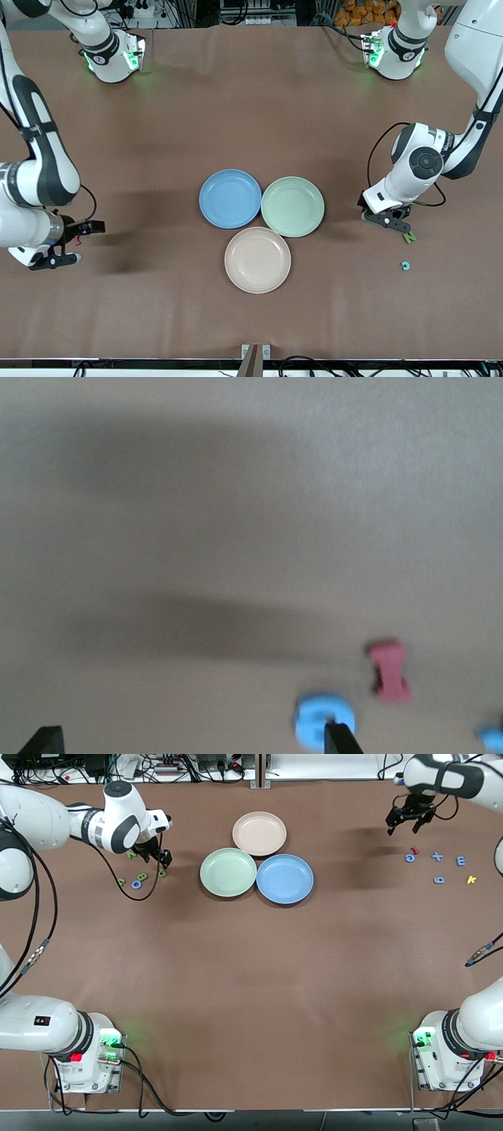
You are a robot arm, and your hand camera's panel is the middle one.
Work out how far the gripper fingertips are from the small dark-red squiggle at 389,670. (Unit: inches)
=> 4.5 inches
